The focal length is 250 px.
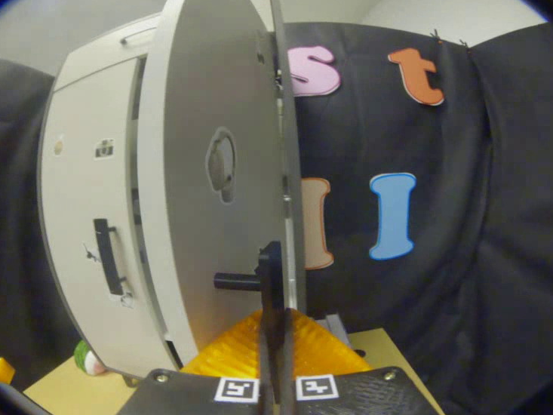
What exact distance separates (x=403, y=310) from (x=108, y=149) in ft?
3.258

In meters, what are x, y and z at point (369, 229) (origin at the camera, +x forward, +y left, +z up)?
(0.708, -0.287, -0.078)

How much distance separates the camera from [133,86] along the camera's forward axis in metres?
0.146

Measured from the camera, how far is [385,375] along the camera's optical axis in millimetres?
61

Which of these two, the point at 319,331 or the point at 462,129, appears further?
the point at 462,129

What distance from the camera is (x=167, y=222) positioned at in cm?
10.4

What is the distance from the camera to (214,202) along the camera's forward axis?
0.484 ft

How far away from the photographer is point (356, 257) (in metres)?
0.729

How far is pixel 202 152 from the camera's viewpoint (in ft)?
0.444

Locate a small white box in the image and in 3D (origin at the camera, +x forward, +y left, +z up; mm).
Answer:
[336, 325], at (550, -159, -349)

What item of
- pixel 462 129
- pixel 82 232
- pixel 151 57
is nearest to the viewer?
pixel 151 57

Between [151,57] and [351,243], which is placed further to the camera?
[351,243]

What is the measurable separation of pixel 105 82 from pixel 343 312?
92.7 cm

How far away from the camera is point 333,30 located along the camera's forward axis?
62.8 centimetres

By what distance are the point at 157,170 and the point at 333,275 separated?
739 millimetres

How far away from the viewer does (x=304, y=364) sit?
0.081 meters

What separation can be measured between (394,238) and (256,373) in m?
0.739

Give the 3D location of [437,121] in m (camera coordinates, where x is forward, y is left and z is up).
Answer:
(0.625, -0.537, 0.327)
